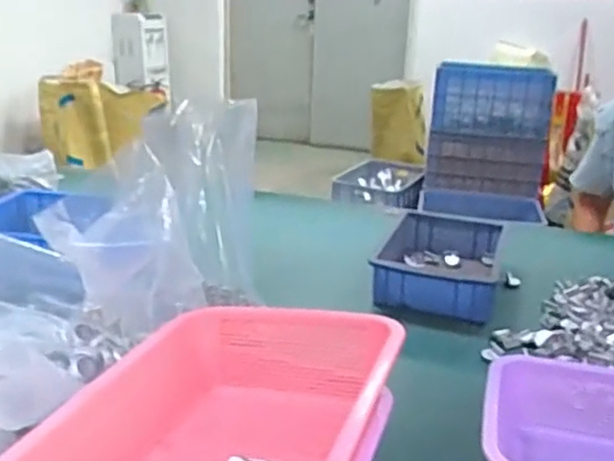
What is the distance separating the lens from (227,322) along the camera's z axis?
623 mm

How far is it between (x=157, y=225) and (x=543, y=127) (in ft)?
7.115

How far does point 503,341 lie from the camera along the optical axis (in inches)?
32.05

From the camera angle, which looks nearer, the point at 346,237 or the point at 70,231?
the point at 70,231

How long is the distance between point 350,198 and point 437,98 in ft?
1.774

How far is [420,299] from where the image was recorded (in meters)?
0.861

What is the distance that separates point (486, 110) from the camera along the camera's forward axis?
252.9cm

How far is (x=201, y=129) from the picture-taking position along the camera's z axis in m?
0.730

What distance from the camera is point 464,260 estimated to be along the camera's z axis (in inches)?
40.44

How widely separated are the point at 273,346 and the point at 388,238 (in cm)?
41.9

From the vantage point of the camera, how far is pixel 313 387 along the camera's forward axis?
1.943ft

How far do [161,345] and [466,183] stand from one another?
232.0 centimetres

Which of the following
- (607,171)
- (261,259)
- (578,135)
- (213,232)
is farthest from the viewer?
(578,135)

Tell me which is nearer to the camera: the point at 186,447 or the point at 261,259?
the point at 186,447

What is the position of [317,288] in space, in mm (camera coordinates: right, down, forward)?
(17, 87, 979)

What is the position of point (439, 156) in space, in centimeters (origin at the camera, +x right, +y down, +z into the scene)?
(55.6, -31.2, 272.8)

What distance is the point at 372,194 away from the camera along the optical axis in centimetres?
276.9

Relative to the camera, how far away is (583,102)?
246.0 cm

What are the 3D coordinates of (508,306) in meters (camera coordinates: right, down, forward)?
(0.281, 0.106, 0.903)

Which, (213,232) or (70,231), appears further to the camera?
(213,232)

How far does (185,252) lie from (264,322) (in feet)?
0.369

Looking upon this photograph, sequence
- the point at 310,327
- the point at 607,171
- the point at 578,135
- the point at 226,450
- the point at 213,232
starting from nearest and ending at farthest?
the point at 226,450, the point at 310,327, the point at 213,232, the point at 607,171, the point at 578,135

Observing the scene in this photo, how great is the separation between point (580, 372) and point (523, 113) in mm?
1925
